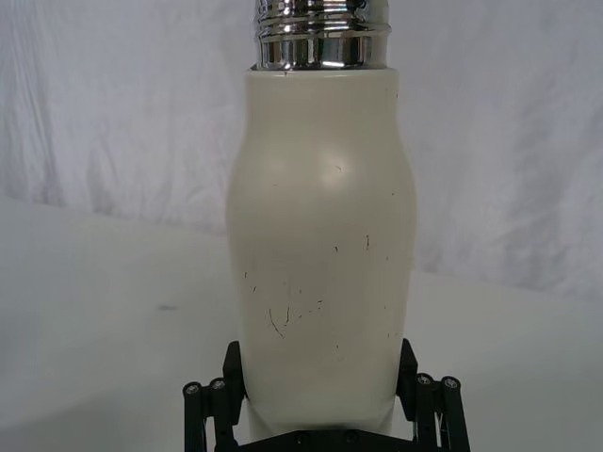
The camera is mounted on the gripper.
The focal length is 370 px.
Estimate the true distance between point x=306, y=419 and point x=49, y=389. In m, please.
Approx. 0.215 m
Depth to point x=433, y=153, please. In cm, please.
Approx. 43.4 cm
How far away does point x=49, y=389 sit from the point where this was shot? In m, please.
Approx. 0.255 m
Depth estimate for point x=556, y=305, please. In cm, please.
Approx. 37.1 cm
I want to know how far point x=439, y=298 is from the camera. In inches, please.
Approx. 14.9 in
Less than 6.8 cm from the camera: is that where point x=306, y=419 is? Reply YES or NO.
NO
